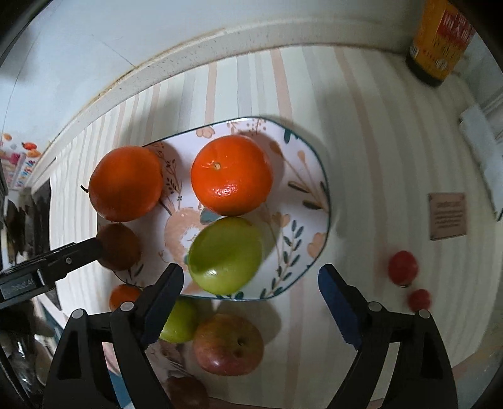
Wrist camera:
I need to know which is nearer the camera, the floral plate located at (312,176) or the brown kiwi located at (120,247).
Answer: floral plate
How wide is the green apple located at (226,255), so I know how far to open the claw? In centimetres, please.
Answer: 4.9
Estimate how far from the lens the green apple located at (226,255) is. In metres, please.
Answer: 0.125
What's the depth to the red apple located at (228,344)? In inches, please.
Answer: 4.9
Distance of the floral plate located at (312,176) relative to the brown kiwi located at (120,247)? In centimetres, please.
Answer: 19.4
